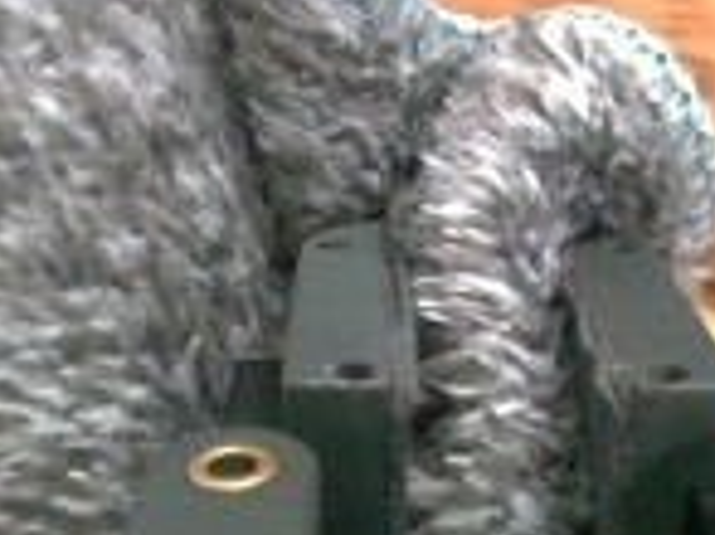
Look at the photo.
dist the spot at pixel [367, 294] to the spot at pixel [590, 31] (centimetres)?
=> 4.1
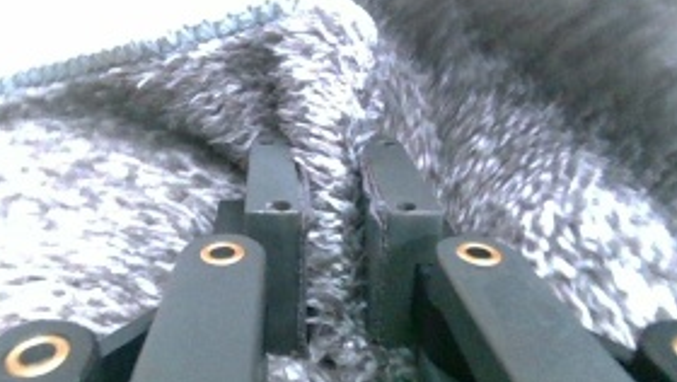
dist the spot at pixel [412, 291] to the knit near [325, 211] (centimetres)?
=> 2.3
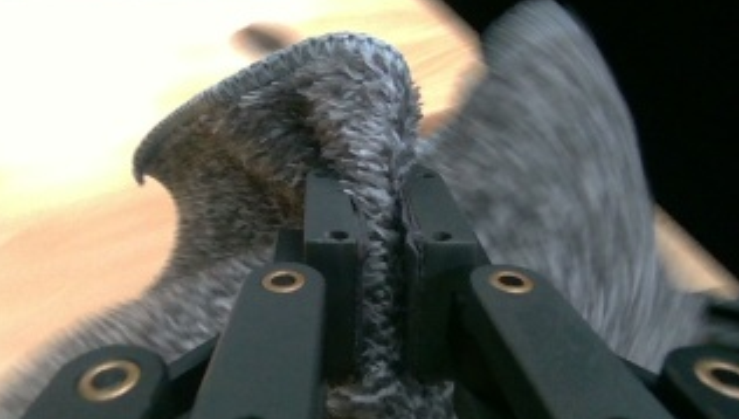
dist the grey fabric near [356, 118] to the spot at pixel [349, 293] (centimetres)?
=> 4.4
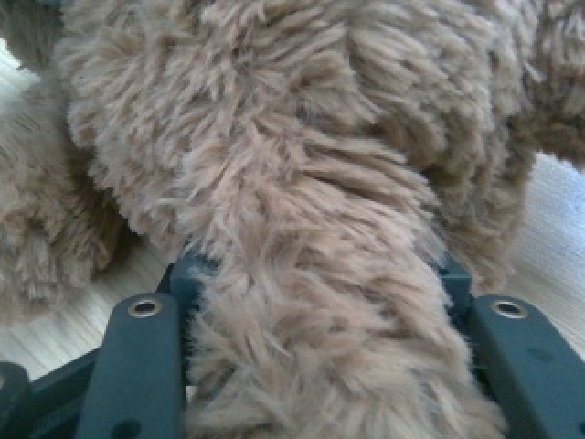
dist the bear near [293, 183] to the spot at pixel [136, 331] (centimetres)?
=> 3.6
